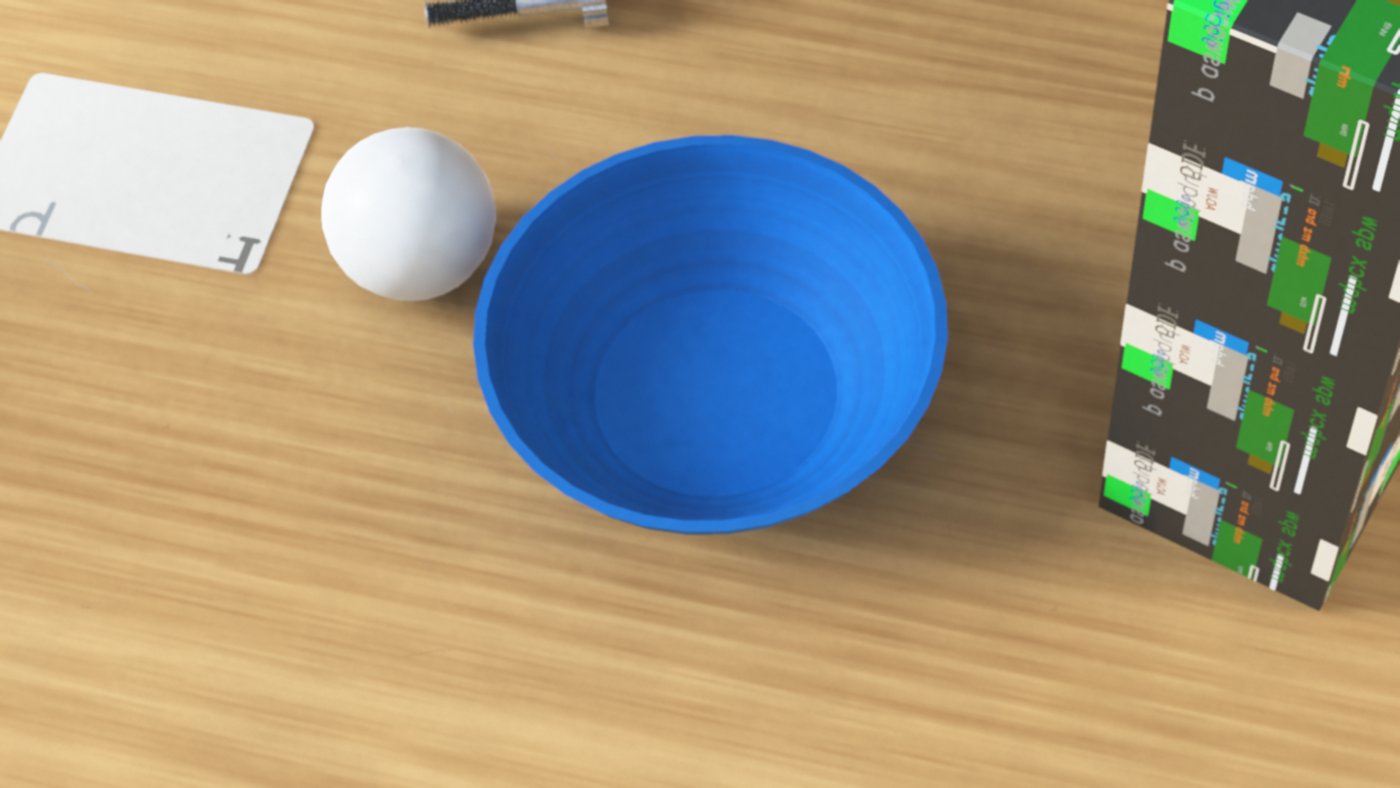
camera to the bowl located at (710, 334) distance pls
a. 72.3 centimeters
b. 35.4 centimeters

a.

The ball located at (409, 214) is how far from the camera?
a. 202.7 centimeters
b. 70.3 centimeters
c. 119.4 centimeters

b.

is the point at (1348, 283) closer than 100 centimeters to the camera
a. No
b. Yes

b.

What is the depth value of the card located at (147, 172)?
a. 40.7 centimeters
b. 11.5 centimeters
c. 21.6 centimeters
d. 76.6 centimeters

d.

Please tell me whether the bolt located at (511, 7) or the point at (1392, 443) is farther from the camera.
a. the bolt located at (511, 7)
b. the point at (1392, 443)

a.

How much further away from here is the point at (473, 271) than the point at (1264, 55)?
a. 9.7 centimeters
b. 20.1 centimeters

b.

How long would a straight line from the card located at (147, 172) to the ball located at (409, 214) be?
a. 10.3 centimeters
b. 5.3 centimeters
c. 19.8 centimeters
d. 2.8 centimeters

a.

